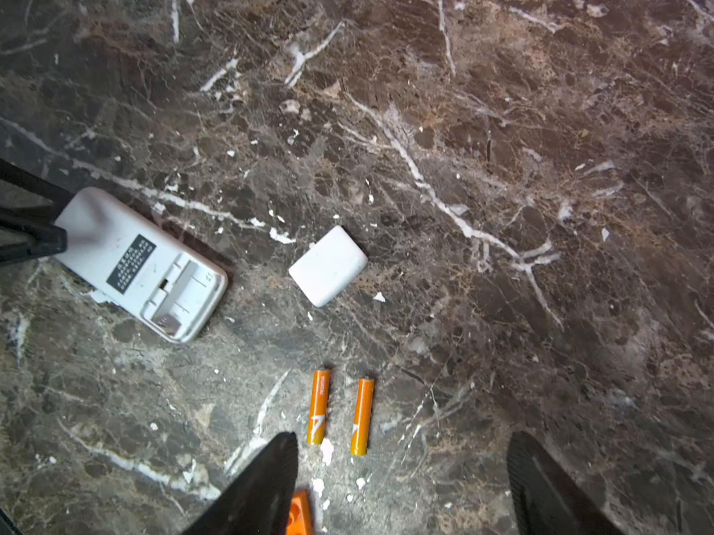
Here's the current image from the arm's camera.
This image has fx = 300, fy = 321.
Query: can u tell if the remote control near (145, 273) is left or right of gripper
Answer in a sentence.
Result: To grasp the remote control near (145, 273), the jaws have to slide left.
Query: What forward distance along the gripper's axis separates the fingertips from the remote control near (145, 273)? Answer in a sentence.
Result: Moving straight along its axis, the tool tip reaches the level of the remote control near (145, 273) after 12.6 cm.
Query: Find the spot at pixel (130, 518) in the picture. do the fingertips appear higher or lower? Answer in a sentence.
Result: In the picture, the fingertips appear higher than the spot at pixel (130, 518).
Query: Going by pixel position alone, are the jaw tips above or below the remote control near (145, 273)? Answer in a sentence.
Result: In the camera image, the jaw tips are below the remote control near (145, 273).
